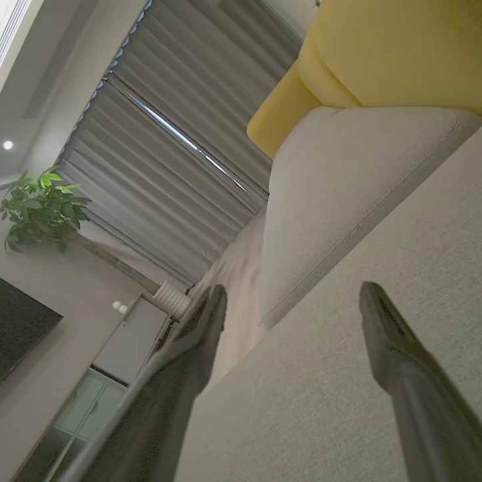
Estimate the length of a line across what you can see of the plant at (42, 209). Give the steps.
Physical size ≈ 78.5 cm
Opposite edges: (12, 250), (65, 181)
Size in pixels = sqrt((65 - 12)^2 + (250 - 181)^2) = 87 px
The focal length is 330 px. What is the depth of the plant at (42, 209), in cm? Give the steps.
Depth = focal length * physical size / size in pixels = 330 * 78.5 / 87 = 297.8 cm
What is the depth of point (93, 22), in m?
2.978
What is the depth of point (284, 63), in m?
3.174
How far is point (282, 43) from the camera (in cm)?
310.3
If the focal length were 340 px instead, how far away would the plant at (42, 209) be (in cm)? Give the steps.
Depth = focal length * physical size / size in pixels = 340 * 78.5 / 87 = 306.8 cm
